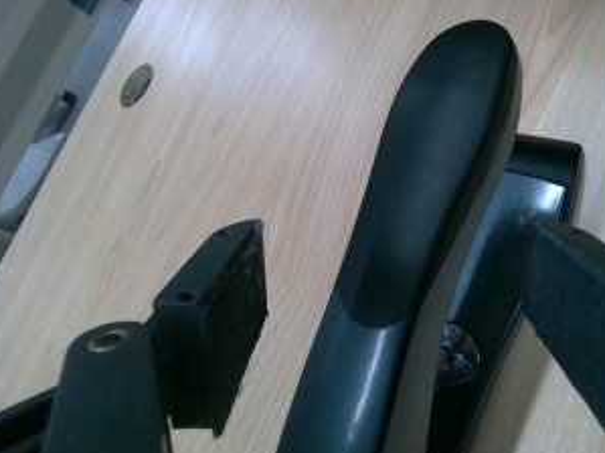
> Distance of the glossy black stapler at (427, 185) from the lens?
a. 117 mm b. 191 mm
a
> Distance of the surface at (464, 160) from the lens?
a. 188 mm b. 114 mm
b
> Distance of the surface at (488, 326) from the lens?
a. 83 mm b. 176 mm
b
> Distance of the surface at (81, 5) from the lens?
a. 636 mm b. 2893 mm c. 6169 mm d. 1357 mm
d
